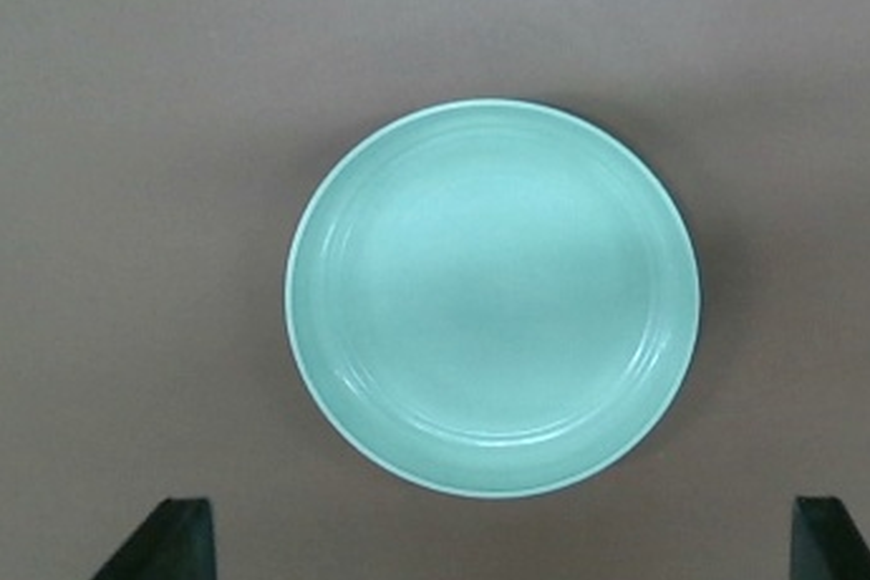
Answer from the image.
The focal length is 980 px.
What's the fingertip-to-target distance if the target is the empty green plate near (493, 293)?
12.8 inches
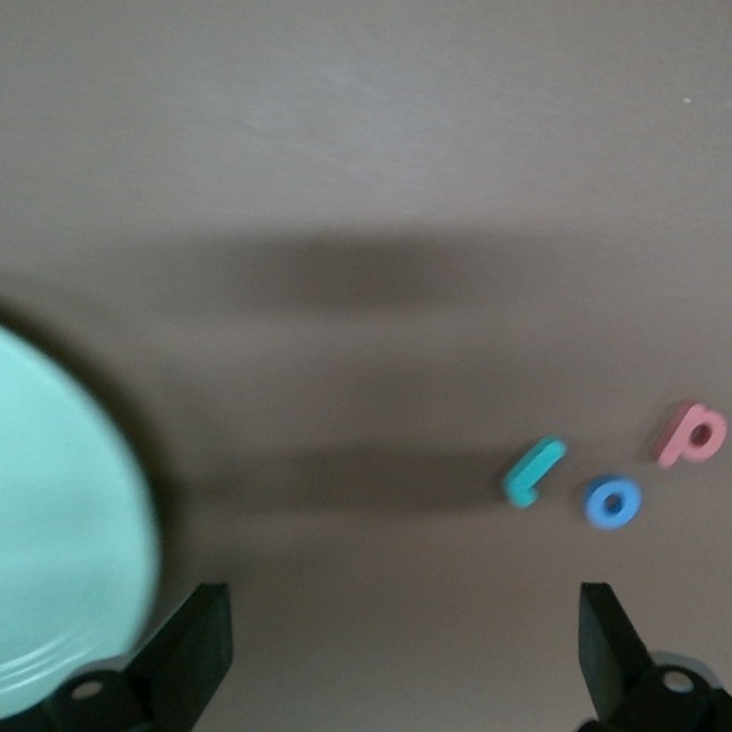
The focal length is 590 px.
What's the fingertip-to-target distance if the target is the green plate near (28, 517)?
6.7 inches
